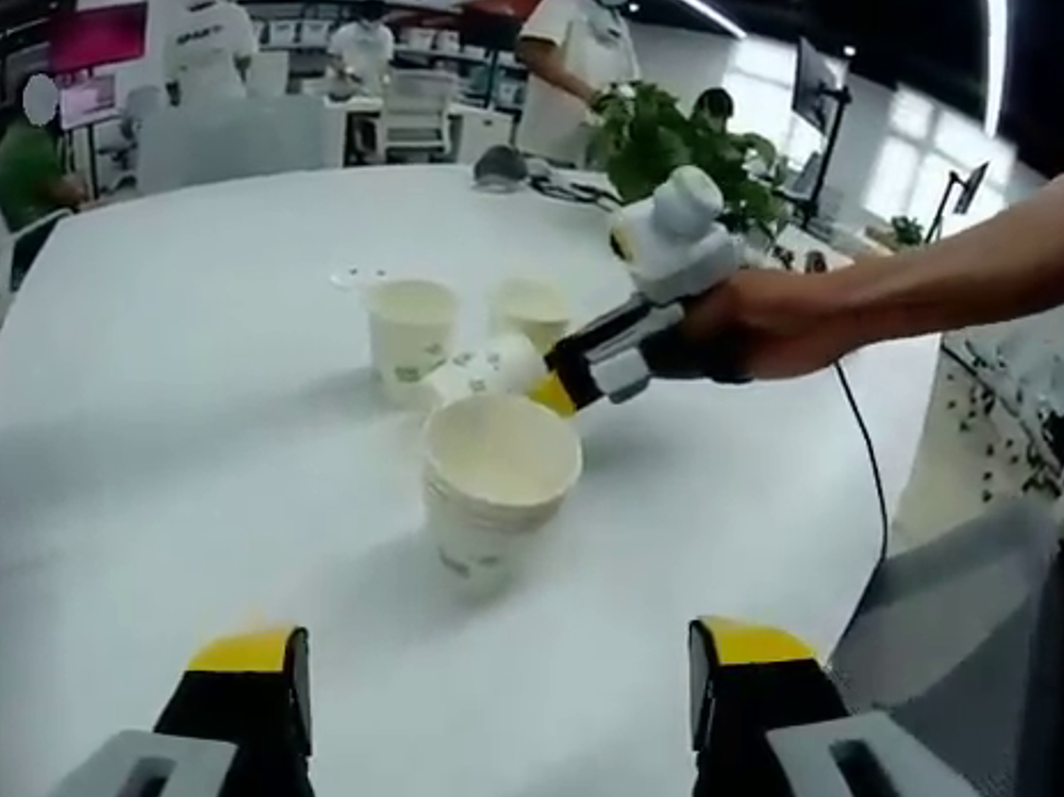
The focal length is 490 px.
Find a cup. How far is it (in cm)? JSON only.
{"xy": [506, 462], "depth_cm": 23.4}
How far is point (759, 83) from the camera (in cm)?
403.8
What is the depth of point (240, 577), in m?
0.254
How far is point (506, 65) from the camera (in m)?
4.010
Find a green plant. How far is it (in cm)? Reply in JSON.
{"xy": [649, 138], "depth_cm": 69.9}
